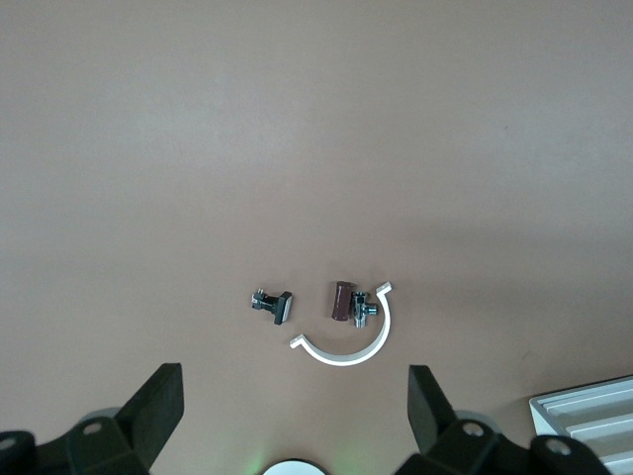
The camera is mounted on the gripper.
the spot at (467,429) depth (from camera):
4.2 inches.
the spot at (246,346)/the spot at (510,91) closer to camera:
The spot at (510,91).
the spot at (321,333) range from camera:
26.4 inches.
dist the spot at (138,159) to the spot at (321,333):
16.8 inches.
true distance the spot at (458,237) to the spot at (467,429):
21.9 inches.
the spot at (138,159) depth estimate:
24.9 inches.
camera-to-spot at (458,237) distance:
24.7 inches.
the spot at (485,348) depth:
25.9 inches.
